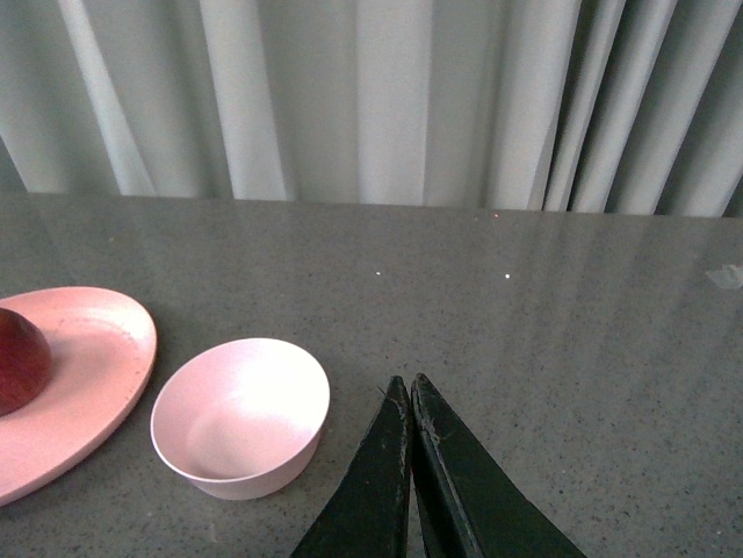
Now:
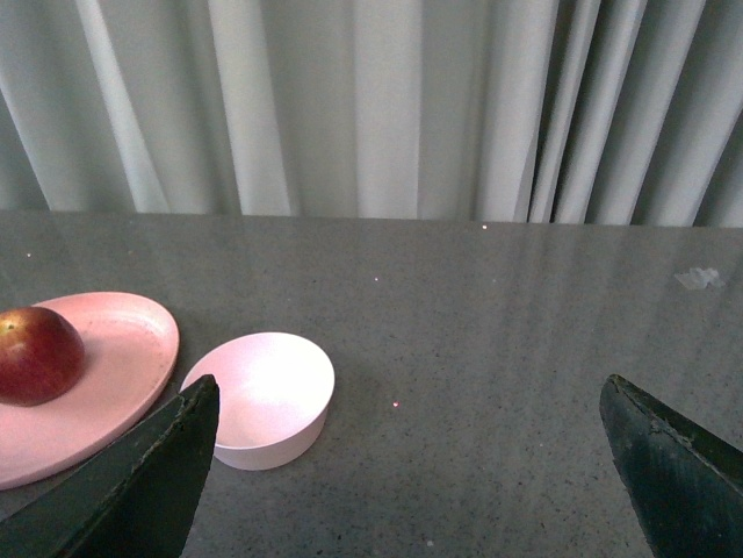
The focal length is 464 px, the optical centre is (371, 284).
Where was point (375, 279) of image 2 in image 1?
[377, 273]
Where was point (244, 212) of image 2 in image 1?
[236, 195]
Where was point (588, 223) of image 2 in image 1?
[608, 212]
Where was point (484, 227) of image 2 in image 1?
[496, 216]
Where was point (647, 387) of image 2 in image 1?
[681, 403]
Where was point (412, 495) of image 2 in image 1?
[417, 533]
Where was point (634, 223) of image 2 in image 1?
[659, 213]
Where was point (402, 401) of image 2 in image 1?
hidden
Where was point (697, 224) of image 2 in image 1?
[728, 215]
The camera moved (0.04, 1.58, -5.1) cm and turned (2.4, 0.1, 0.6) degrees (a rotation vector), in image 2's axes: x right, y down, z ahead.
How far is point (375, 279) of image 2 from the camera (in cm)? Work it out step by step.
Match in image 1: (377, 273)
Lens distortion: small
With the camera's turn undone = (377, 273) rotated by (-2.4, -0.1, -0.6) degrees = (376, 292)
Disparity in y = 292 - 279 = 13 px
Pixels from centre = 292 - 284 = 8 px
Depth = (focal length * move down - pixels from centre * move ahead) / disparity = (464 * 1.58 - 8 * (-5.1)) / 13 = (733.12 - (-40.8)) / 13 = 773.92 / 13 = 59.5 cm
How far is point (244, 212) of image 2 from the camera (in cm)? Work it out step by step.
Match in image 1: (236, 195)
Lens distortion: small
With the camera's turn undone = (236, 195) rotated by (-2.4, -0.1, -0.6) degrees = (235, 216)
Disparity in x = 235 - 244 = -9 px, too small to triangulate
Depth ≈ 76.6 cm
